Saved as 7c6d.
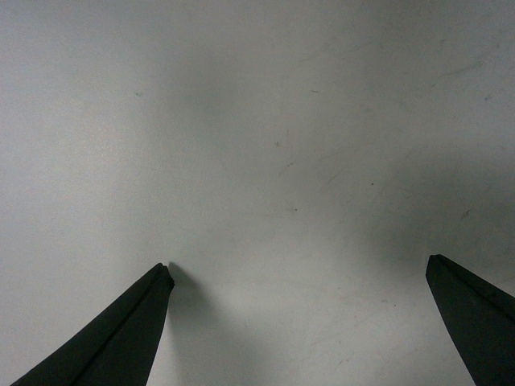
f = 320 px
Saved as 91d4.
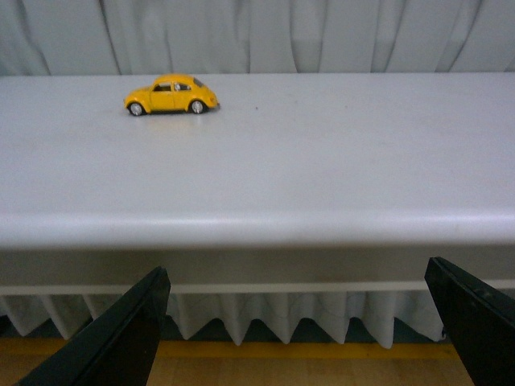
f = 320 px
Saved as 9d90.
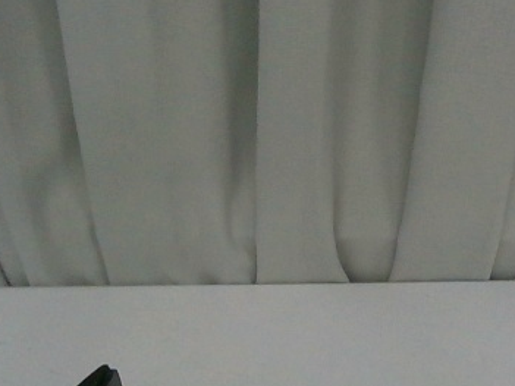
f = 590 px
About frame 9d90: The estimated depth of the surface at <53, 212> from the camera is 53 centimetres.
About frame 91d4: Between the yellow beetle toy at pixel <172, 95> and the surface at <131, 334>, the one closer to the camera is the surface at <131, 334>.
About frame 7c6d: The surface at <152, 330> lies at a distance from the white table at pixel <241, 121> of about 6 centimetres.
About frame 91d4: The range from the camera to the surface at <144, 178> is 30 centimetres.
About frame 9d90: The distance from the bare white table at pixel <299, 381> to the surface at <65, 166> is 27 centimetres.
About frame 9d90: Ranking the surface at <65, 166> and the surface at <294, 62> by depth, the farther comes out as the surface at <65, 166>.
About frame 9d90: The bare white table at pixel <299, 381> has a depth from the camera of 46 centimetres.
